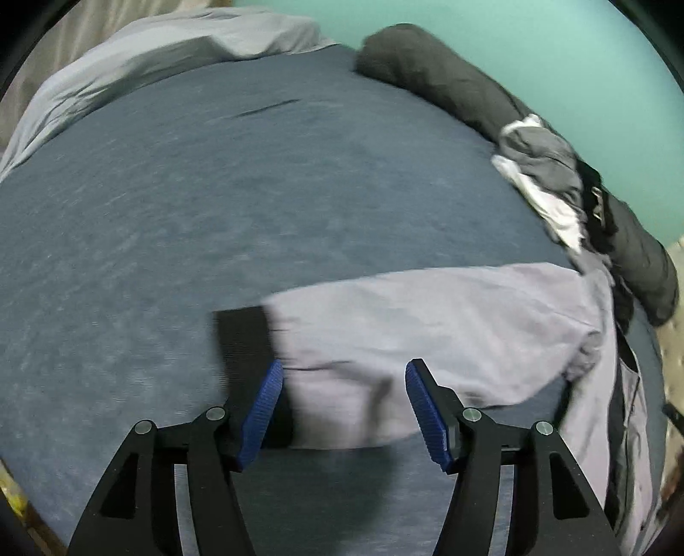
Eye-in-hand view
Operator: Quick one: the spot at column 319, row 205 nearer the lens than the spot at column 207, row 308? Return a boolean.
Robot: False
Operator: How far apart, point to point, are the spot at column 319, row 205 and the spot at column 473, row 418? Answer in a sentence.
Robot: The distance of the spot at column 319, row 205 from the spot at column 473, row 418 is about 23.3 cm.
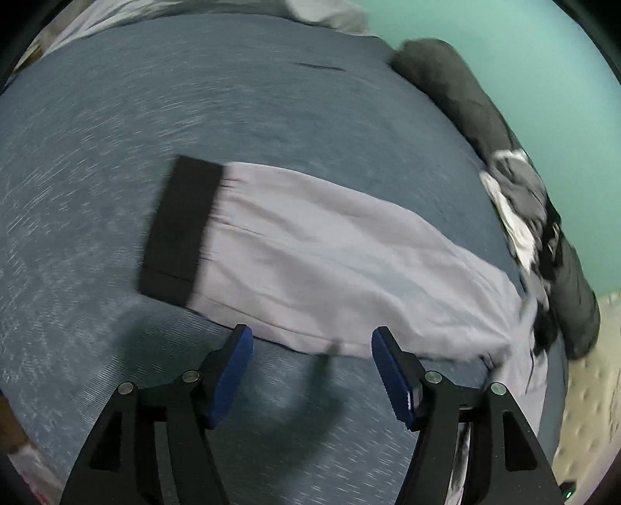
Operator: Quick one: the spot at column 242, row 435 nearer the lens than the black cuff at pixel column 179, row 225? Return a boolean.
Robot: True
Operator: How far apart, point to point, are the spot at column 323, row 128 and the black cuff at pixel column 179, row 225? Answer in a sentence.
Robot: The distance of the spot at column 323, row 128 from the black cuff at pixel column 179, row 225 is about 18.6 cm.
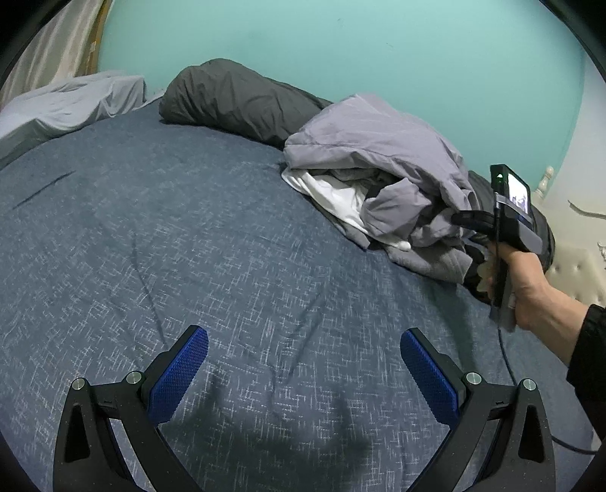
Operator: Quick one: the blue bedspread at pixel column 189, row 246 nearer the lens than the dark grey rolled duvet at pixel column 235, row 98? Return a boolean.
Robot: True
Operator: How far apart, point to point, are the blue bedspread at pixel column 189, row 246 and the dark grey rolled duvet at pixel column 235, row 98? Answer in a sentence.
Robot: The distance of the blue bedspread at pixel column 189, row 246 from the dark grey rolled duvet at pixel column 235, row 98 is about 54.1 cm.
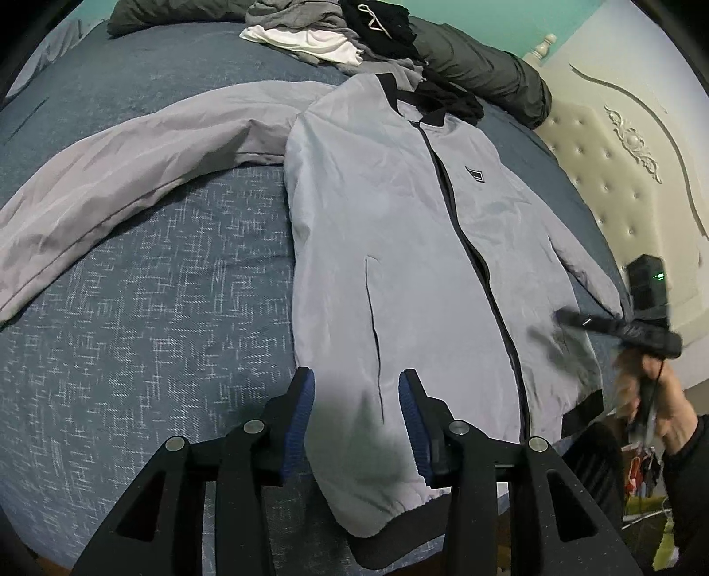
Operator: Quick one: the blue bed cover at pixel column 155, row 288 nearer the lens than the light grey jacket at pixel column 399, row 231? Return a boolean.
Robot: True
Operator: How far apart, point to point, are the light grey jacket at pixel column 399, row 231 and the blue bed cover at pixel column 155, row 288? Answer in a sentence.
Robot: The distance of the light grey jacket at pixel column 399, row 231 from the blue bed cover at pixel column 155, row 288 is about 21.5 cm.
